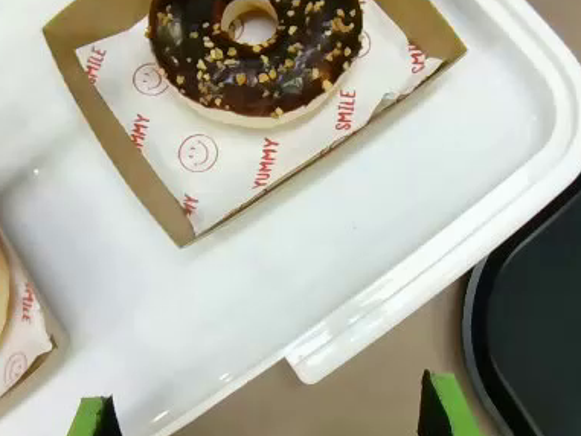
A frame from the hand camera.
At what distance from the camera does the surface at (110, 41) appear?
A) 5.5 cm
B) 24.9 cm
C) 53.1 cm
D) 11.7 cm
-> B
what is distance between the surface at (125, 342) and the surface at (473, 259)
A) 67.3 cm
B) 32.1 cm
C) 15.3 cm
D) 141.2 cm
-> C
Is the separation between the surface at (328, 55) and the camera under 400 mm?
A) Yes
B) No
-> A
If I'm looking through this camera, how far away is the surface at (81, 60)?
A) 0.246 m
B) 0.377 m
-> A
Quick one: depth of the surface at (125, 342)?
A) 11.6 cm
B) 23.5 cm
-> B
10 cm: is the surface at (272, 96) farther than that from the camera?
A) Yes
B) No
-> A
